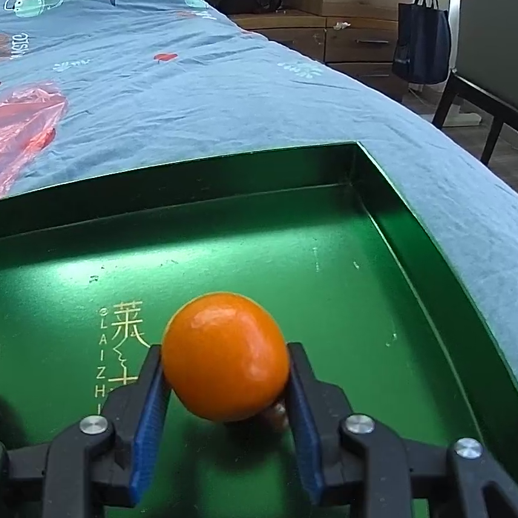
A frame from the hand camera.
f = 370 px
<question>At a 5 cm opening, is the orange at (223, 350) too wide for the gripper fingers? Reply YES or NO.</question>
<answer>NO</answer>
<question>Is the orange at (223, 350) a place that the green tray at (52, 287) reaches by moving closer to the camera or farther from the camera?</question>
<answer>closer</answer>
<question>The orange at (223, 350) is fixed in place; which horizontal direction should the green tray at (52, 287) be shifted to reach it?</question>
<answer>right</answer>
